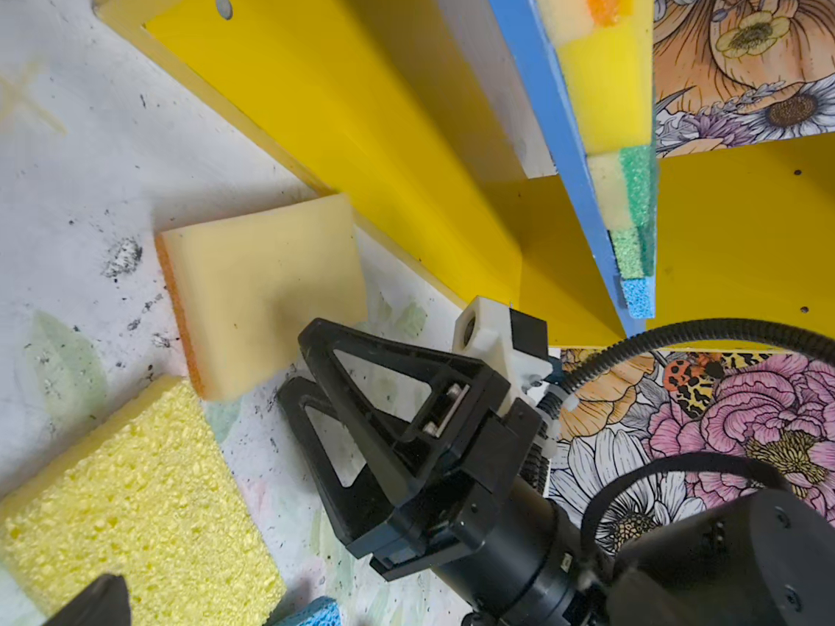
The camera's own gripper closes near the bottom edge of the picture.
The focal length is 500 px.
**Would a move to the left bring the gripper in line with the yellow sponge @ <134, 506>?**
Yes

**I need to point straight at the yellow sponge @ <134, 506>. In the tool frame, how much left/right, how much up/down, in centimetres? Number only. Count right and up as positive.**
[-8.5, -4.9]

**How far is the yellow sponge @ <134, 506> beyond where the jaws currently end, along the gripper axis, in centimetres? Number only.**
7.3

